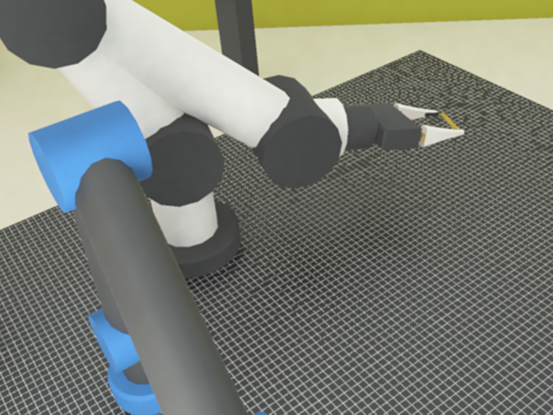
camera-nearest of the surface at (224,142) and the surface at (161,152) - The surface at (161,152).
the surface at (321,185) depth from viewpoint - 1.062 meters.
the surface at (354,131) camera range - 0.911 meters.
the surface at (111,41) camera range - 0.717 meters.
